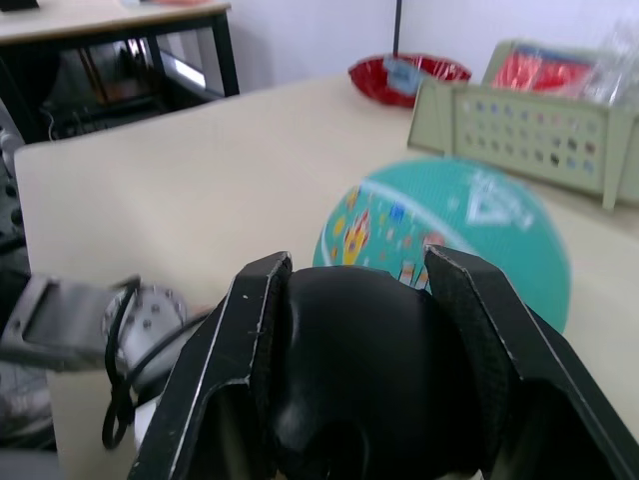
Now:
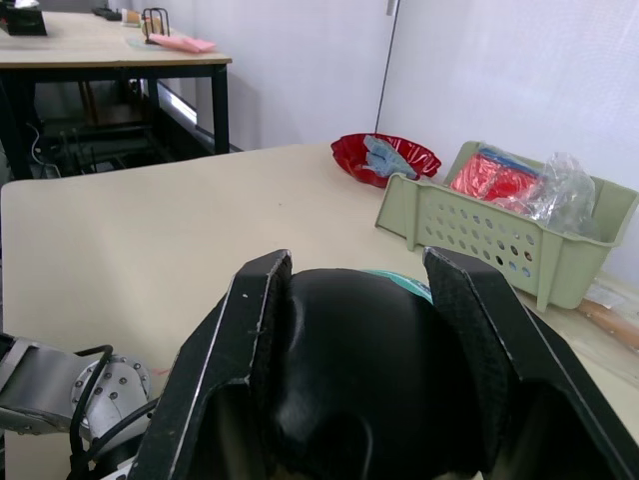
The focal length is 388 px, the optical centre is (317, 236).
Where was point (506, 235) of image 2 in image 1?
[562, 128]
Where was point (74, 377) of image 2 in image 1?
[102, 309]
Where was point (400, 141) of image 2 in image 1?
[423, 58]
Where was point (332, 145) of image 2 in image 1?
[350, 72]
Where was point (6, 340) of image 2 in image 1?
[25, 277]
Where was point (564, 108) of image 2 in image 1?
out of view
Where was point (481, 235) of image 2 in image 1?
[531, 134]
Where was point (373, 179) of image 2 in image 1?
[399, 100]
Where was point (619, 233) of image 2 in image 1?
out of view
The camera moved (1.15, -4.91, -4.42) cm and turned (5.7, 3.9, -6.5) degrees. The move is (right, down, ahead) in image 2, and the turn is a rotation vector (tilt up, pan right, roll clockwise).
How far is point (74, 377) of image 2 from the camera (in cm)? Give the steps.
In image 1: (102, 309)
Lens distortion: small
With the camera's turn undone = (102, 309) rotated by (-5.7, -3.9, 6.5) degrees = (51, 326)
Parallax in y = 326 - 377 = -51 px
Pixels from centre = 326 - 236 = 90 px
Depth = (focal length * move down - pixels from centre * move ahead) / parallax = (388 * (-4.91) - 90 * (-4.42)) / (-51) = (-1905.08 - (-397.8)) / (-51) = -1507.28 / (-51) = 29.6 cm
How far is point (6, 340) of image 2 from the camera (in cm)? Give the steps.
In image 1: (25, 277)
Lens distortion: small
With the camera's turn undone = (25, 277) rotated by (-5.7, -3.9, 6.5) degrees = (-28, 283)
Parallax in y = 283 - 340 = -57 px
Pixels from centre = 283 - 236 = 47 px
Depth = (focal length * move down - pixels from centre * move ahead) / parallax = (388 * (-4.91) - 47 * (-4.42)) / (-57) = (-1905.08 - (-207.74)) / (-57) = -1697.34 / (-57) = 29.8 cm
